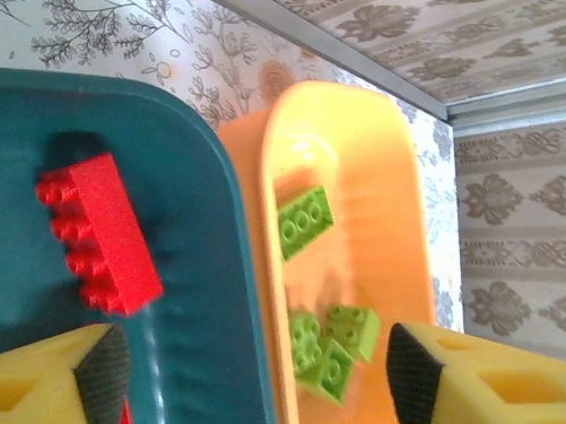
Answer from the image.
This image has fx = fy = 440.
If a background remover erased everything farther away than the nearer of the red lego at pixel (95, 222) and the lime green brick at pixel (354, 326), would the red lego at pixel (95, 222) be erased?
No
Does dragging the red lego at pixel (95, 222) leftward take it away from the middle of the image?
Yes
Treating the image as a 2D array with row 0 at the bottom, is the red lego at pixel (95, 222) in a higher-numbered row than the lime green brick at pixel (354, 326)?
Yes
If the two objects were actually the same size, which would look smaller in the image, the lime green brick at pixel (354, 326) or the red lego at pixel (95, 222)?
The lime green brick
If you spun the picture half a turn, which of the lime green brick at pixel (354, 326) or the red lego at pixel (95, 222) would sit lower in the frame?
The red lego
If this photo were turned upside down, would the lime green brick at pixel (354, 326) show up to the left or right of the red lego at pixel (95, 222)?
Left
